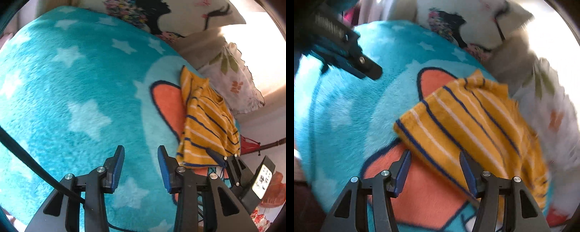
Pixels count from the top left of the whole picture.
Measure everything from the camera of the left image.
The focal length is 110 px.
Question: Estimate depth: the teal star blanket @ [80, 86].
Answer: Around 0.127 metres.

Question: Let me know the depth of point [186, 100].
Answer: Around 0.231 metres.

Question: What distance separates point [184, 102] from the camera?
Answer: Around 0.234 metres.

Question: What distance is there between point [138, 185] and point [135, 213]?
Answer: Around 0.050 metres.

Question: In terms of distance from the camera, does point [138, 185] exceed point [163, 172]? Yes or no?
Answer: Yes.

